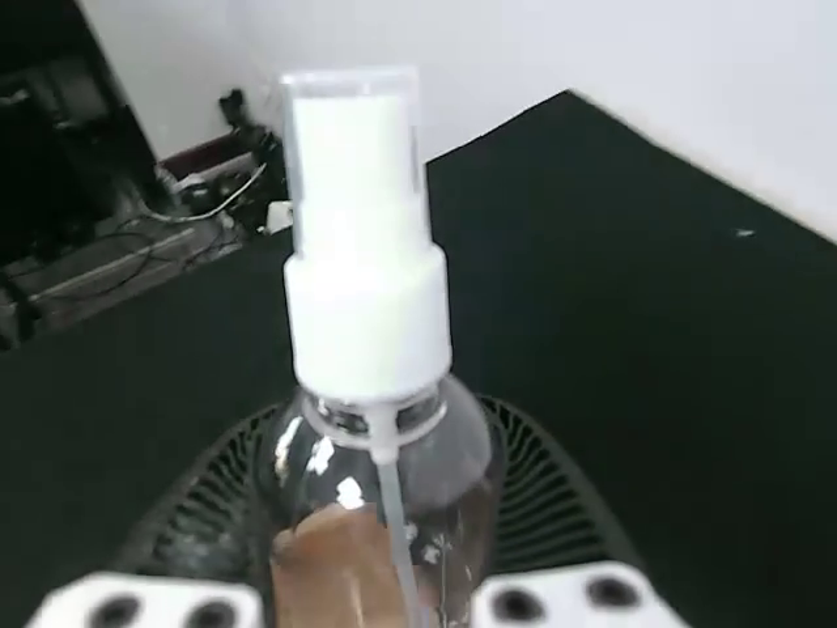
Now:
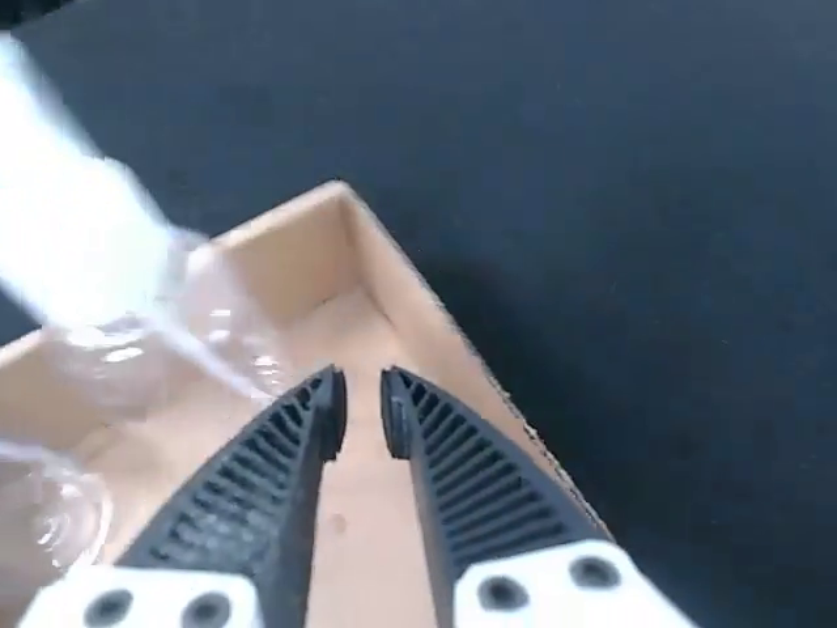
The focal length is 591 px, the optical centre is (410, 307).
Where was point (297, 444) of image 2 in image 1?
on the gripper
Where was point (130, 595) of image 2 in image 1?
on the gripper
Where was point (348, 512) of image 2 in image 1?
out of view
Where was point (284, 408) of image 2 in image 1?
on the gripper
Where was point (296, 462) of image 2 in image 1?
on the gripper
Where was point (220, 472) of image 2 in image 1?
on the gripper
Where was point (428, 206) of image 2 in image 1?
hidden
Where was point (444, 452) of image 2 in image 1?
on the gripper
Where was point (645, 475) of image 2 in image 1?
out of view
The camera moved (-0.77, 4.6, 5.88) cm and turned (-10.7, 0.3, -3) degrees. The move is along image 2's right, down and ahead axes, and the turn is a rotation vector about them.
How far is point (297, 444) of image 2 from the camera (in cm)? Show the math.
Match in image 1: it moves with the camera, so can't triangulate
Depth by eye: about 10.6 cm
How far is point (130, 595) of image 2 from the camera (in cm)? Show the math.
Match in image 1: it moves with the camera, so can't triangulate
Depth by eye: about 7.4 cm
